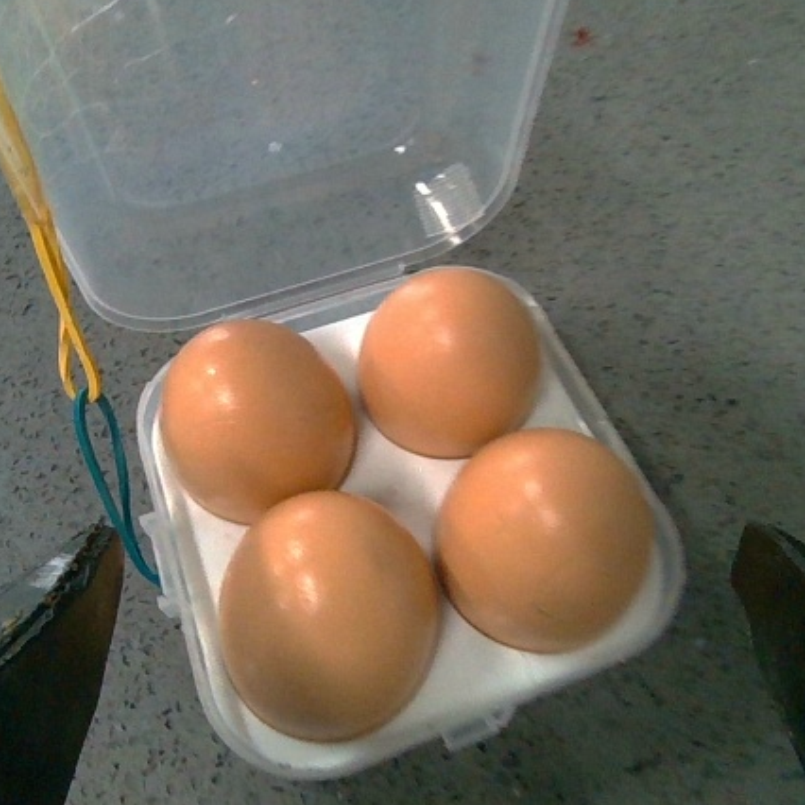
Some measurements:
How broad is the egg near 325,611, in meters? 0.042 m
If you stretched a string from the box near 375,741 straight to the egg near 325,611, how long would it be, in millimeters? 31 mm
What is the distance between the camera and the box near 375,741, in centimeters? 13.8 cm
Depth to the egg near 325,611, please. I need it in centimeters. 12.7 cm
